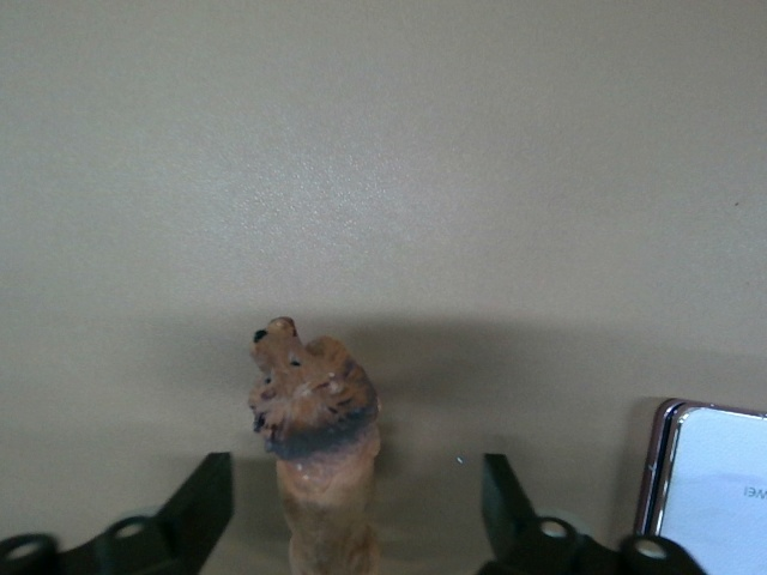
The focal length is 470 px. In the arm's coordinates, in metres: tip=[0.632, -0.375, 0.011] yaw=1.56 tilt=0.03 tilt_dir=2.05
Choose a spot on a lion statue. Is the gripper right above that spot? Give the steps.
Lion statue: at (316, 451)
Going straight down, the gripper lands at: (358, 468)
Offset right in the image ≈ -0.008 m
Offset up in the image ≈ 0.025 m
Image right, in the arm's axes = (cos(yaw), sin(yaw)) = (cos(1.56), sin(1.56)) = (0.011, 1.000)
Image up, in the arm's axes = (-sin(yaw), cos(yaw)) = (-1.000, 0.011)
Move = offset right × image right + offset up × image up = -0.008 × (0.011, 1.000) + 0.025 × (-1.000, 0.011) = (-0.025, -0.008) m
New position = tip + move = (0.632, -0.375) + (-0.025, -0.008) = (0.607, -0.383) m
Length of the move = √((-0.025)² + (-0.008)²) = 0.026 m
Lined up (within 0.02 m)? 0.026 ≥ 0.02, so no
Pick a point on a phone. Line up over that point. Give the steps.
Phone: at (706, 490)
Going straight down, the gripper lands at: (358, 468)
Offset right in the image ≈ 0.137 m
Offset up in the image ≈ -0.021 m
Image right, in the arm's axes = (cos(yaw), sin(yaw)) = (cos(1.56), sin(1.56)) = (0.011, 1.000)
Image up, in the arm's axes = (-sin(yaw), cos(yaw)) = (-1.000, 0.011)
Move = offset right × image right + offset up × image up = 0.137 × (0.011, 1.000) + (-0.021) × (-1.000, 0.011) = (0.023, 0.137) m
New position = tip + move = (0.632, -0.375) + (0.023, 0.137) = (0.655, -0.238) m
Length of the move = √(0.023² + 0.137²) = 0.139 m
Lined up to begin with (within 0.02 m)? 0.139 ≥ 0.02, so no
